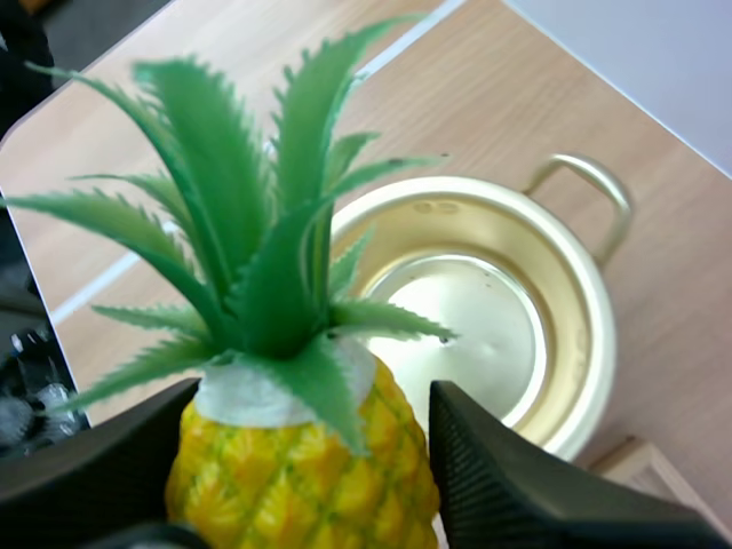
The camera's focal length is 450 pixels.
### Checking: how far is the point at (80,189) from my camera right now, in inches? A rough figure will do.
16 inches

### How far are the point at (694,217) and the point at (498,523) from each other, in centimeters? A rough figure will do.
28 centimeters

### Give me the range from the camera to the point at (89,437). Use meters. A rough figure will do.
0.08 meters

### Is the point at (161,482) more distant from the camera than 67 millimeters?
yep

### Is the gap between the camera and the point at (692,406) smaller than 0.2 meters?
nope

